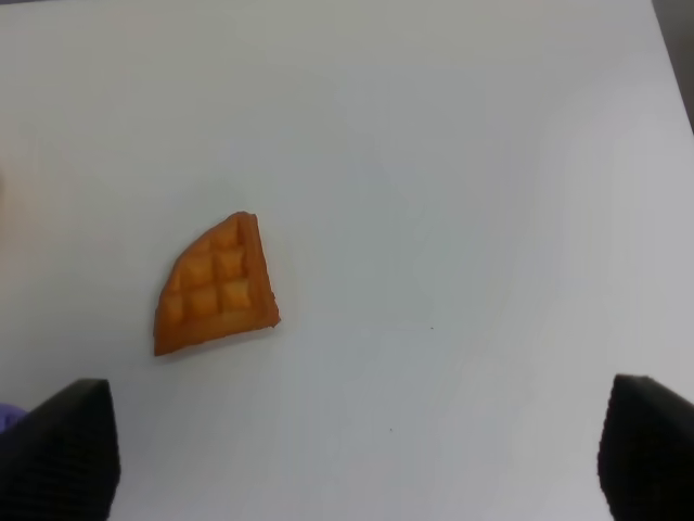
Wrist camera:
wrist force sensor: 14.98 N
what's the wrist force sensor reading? the wrist force sensor reads 14.98 N.
depth from camera for pixel (242, 482)
Measure in meters. Digits only. 0.430
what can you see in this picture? a waffle piece, a pale tabletop, two dark gripper fingers, a bit of something purple
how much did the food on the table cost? can't tell from the photo
From where the camera sits, does the waffle seen at (215, 287) lie nearer than pixel (451, 48)? Yes
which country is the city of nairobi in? nairobi is in kenya.
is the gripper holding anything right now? no, the gripper looks open and empty.
